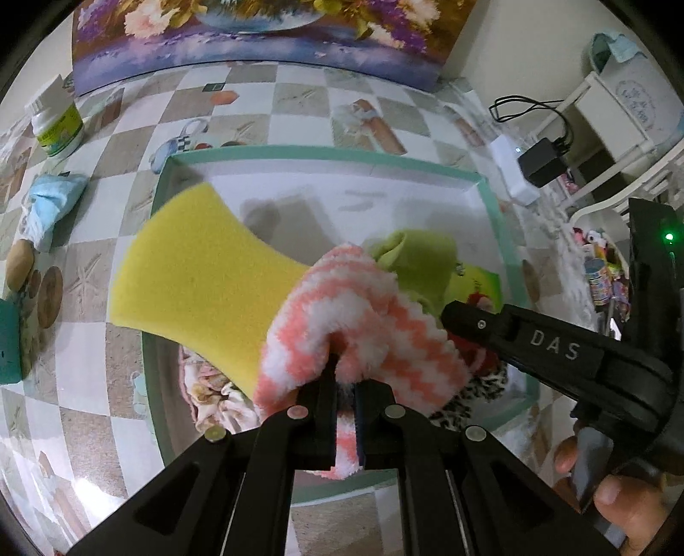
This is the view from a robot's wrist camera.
Estimate how far from the lens point <346, 259> is. (Unit: cm)
Answer:
approximately 11.6 cm
Looking at this photo, is point <443, 359> or point <176, 130> farther from where the picture was taken?
Answer:
point <176, 130>
Which is farther from the spot the photo was taken from, point <362, 285> or point <217, 162>?
Answer:
point <217, 162>
Would point <495, 396> be farther from the viewpoint than point <133, 291>? (Y/N)
Answer:
Y
